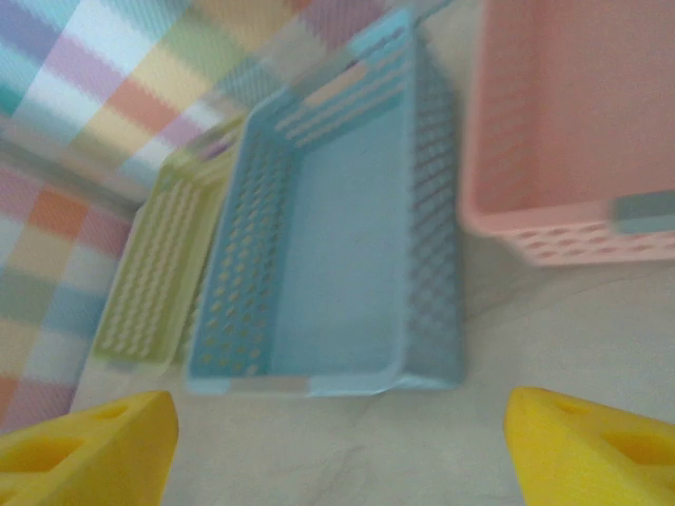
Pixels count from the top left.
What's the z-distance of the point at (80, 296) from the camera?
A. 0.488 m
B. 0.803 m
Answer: B. 0.803 m
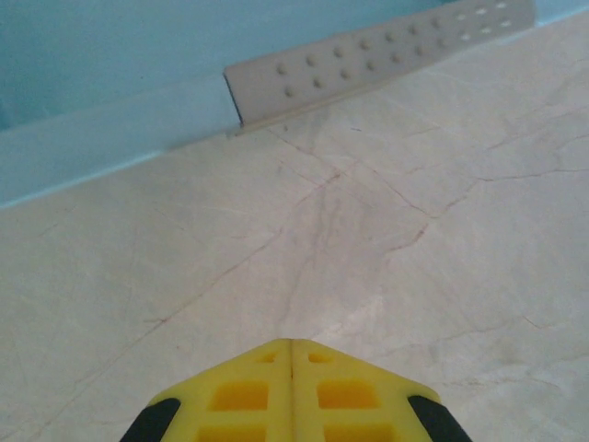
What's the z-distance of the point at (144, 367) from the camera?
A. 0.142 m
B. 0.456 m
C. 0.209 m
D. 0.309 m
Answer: A. 0.142 m
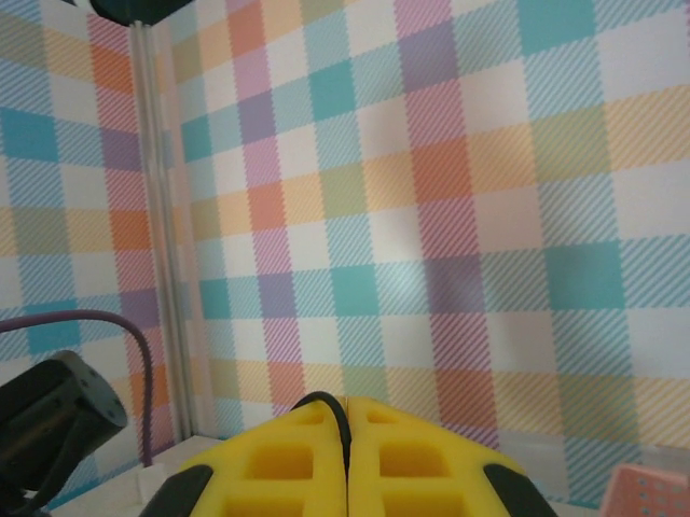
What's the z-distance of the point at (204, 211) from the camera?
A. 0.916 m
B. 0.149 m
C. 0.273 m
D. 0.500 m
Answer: A. 0.916 m
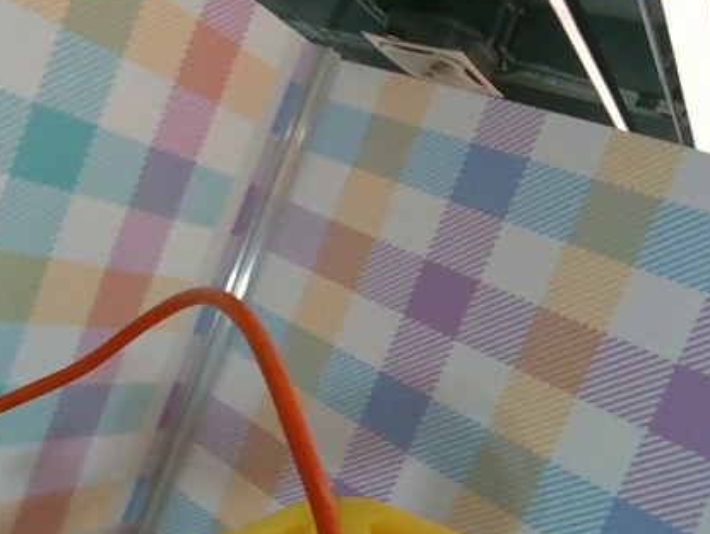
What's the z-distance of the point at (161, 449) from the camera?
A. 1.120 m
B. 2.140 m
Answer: A. 1.120 m
